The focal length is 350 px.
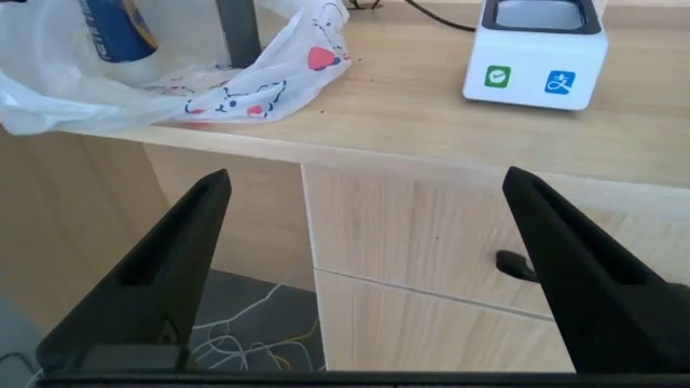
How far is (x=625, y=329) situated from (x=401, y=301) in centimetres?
27.6

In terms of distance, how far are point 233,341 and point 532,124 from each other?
1.13 metres

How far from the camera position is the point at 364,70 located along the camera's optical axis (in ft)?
1.15

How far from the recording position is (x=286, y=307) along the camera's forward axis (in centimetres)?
119.1

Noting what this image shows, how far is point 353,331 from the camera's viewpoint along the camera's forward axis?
1.299 feet

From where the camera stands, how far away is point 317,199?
0.27 m

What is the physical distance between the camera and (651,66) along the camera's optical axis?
334 mm

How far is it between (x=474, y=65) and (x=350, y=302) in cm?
24.5

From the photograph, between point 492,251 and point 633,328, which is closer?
point 633,328

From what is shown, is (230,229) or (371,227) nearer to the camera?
(371,227)

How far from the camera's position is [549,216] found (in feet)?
0.32

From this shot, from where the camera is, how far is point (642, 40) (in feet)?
1.26

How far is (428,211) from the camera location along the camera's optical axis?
0.25 metres

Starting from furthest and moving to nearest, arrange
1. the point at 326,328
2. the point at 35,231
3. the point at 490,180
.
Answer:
the point at 35,231, the point at 326,328, the point at 490,180

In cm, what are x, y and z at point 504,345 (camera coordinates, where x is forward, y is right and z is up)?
(34.1, 15.6, -14.6)

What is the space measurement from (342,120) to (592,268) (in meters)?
0.22

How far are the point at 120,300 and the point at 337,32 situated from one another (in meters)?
0.30

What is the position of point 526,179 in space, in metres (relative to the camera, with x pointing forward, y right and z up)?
(0.112, 0.058, 0.005)

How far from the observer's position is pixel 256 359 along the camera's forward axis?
3.571 ft

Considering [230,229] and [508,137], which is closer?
[508,137]

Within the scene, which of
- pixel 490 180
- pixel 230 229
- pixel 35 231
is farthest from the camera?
pixel 230 229

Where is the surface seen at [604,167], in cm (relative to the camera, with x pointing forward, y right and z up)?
(22.0, 16.4, 1.7)

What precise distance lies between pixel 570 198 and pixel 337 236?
0.552 ft
